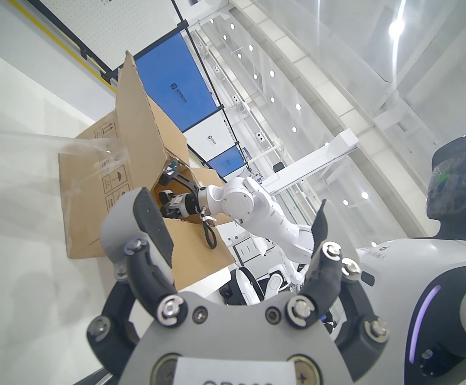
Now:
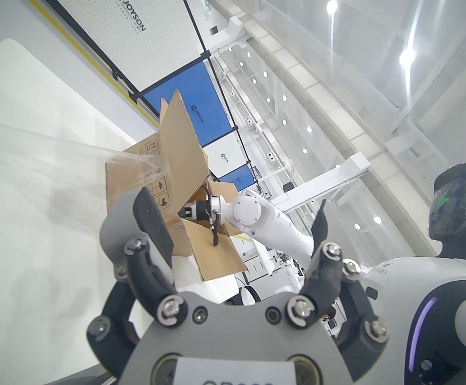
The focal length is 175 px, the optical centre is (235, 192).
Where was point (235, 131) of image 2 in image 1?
[221, 111]
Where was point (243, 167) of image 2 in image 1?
[232, 149]
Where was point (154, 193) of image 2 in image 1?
[113, 186]
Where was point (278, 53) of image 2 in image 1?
[263, 24]
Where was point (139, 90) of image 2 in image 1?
[112, 69]
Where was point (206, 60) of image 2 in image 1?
[184, 32]
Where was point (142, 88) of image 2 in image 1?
[115, 66]
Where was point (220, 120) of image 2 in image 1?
[204, 100]
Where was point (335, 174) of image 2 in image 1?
[324, 152]
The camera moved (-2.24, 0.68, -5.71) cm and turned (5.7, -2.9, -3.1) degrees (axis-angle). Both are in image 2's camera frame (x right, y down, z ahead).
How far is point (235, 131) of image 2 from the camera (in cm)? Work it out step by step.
Match in image 1: (221, 111)
Lens distortion: small
With the camera's turn undone = (221, 111) rotated by (-5.7, 2.9, 3.1) degrees = (234, 131)
Parallax in x = 234 - 235 = -1 px, too small to triangulate
Estimated depth ≈ 368.2 cm
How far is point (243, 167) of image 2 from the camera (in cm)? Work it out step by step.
Match in image 1: (232, 149)
Lens distortion: small
With the camera's turn undone = (232, 149) rotated by (-5.7, 2.9, 3.1) degrees = (243, 167)
Parallax in x = 243 - 243 = 0 px, too small to triangulate
Estimated depth ≈ 485.7 cm
